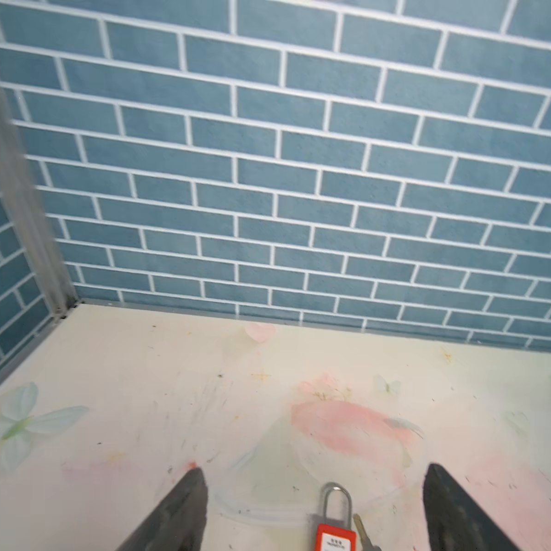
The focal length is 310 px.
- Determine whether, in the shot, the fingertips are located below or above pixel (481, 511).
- Above.
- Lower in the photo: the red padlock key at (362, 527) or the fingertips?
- The red padlock key at (362, 527).
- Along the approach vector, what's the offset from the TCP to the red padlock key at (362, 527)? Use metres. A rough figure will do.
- 0.13 metres.
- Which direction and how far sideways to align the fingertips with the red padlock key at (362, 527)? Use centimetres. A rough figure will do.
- 6 centimetres to the right.
